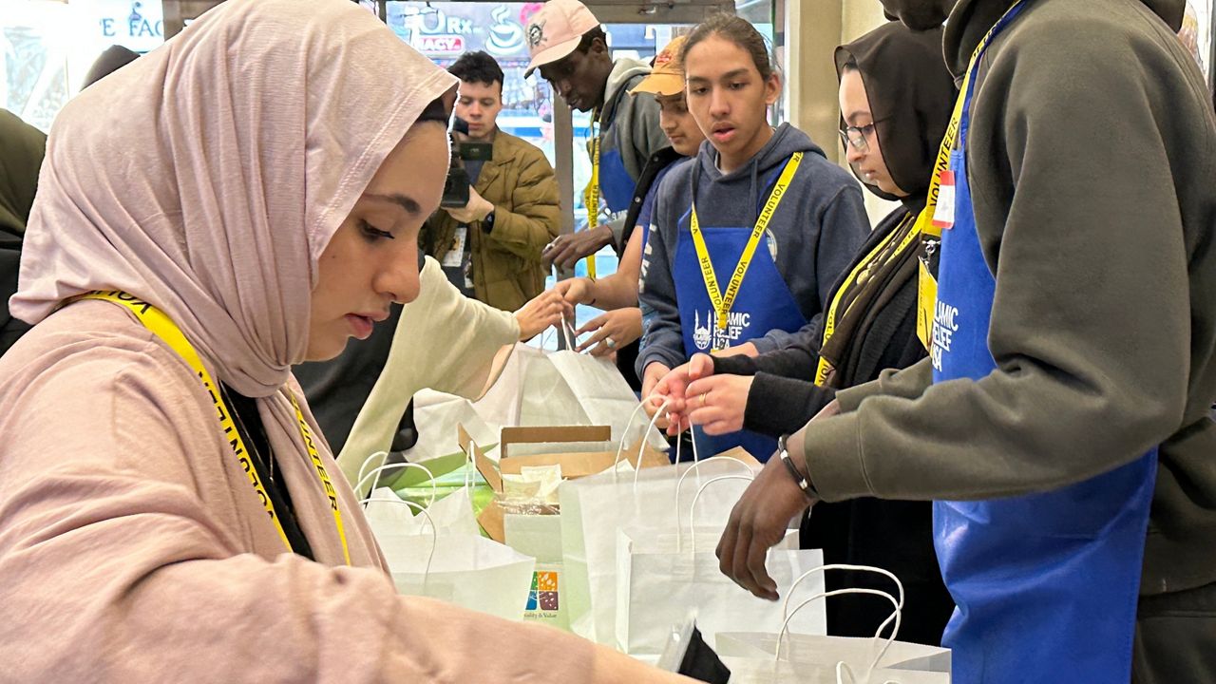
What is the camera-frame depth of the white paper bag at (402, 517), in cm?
199.6
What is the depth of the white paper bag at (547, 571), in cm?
196.1
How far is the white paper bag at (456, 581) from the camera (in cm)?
172.1
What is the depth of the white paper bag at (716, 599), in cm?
153.9
